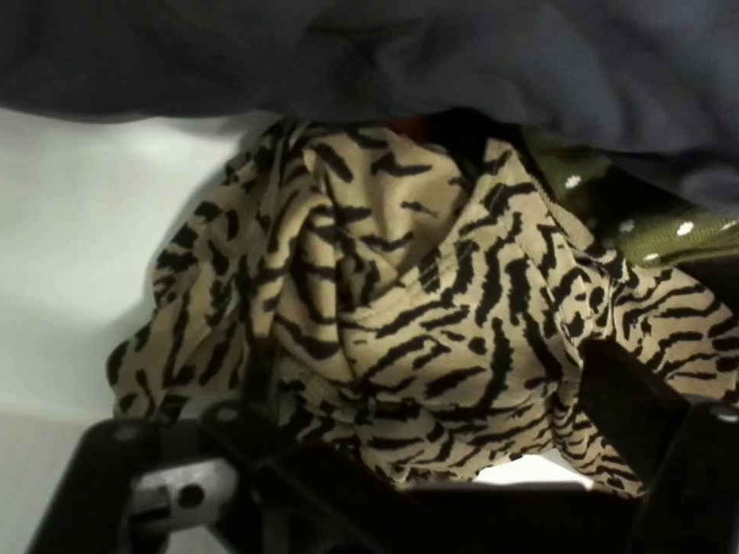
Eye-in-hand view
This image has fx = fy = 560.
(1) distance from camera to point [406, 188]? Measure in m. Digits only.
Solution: 0.148
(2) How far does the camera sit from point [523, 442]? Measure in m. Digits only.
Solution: 0.184
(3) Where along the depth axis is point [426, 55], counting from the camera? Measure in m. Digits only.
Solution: 0.112
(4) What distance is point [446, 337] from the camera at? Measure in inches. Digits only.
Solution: 6.1
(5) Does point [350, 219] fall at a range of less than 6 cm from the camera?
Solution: No.
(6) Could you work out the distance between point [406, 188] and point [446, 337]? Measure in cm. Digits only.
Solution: 4.2
